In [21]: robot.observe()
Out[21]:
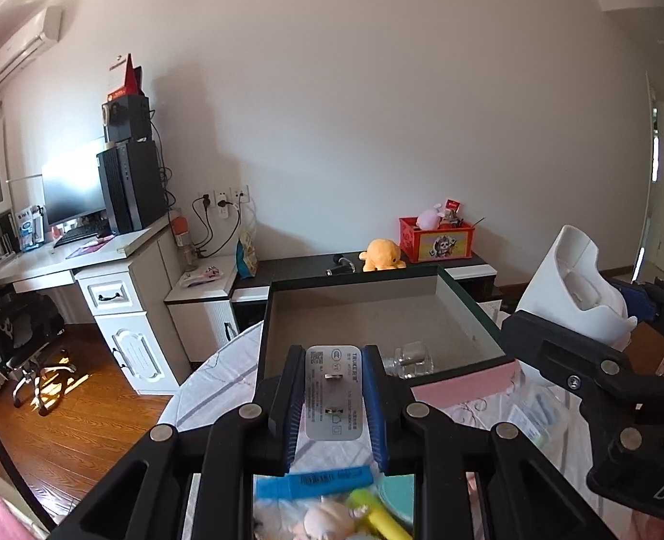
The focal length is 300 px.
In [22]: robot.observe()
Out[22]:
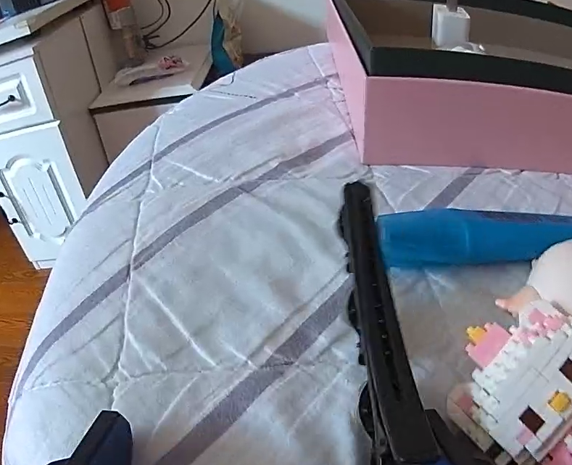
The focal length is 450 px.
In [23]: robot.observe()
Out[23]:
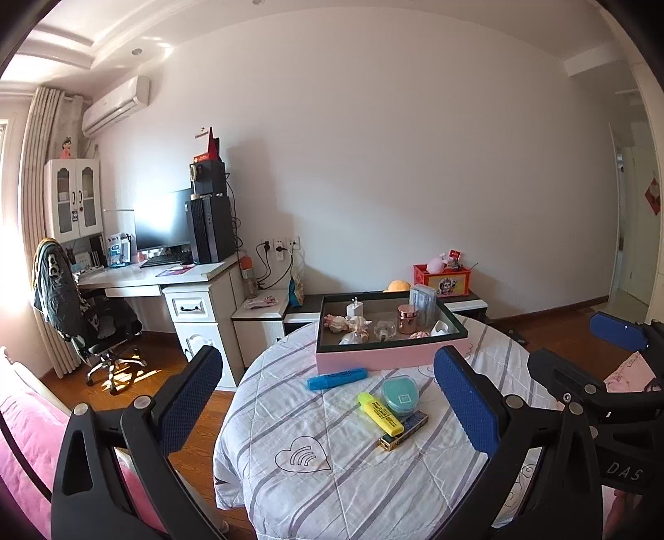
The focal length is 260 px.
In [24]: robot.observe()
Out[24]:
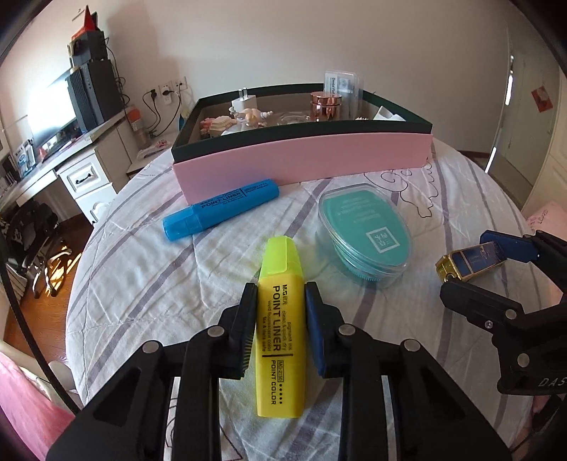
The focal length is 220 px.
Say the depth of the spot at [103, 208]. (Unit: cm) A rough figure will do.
85 centimetres
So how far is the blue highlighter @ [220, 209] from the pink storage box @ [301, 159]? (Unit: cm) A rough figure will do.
9 centimetres
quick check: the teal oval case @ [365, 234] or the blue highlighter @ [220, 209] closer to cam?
The teal oval case
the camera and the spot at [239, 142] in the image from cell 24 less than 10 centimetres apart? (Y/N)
N
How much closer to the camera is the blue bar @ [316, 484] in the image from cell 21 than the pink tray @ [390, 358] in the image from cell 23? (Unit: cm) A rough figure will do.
22 centimetres
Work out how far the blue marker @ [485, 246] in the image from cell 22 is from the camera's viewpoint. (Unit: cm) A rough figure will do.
15 centimetres
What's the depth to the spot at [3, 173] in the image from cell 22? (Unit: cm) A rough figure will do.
100 centimetres
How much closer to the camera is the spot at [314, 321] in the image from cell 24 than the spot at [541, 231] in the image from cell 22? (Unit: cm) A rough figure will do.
7 centimetres
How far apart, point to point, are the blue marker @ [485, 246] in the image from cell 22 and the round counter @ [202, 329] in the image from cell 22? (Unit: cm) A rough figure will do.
10 centimetres
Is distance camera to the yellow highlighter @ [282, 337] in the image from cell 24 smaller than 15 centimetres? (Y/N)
Y
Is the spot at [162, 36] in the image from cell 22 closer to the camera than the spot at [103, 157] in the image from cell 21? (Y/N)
N
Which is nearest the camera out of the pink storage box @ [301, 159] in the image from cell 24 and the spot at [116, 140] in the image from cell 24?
The pink storage box @ [301, 159] in the image from cell 24
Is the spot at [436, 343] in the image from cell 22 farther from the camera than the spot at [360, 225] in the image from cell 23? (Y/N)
N
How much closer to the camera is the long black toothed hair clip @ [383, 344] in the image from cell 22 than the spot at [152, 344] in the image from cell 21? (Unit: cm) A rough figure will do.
90 centimetres
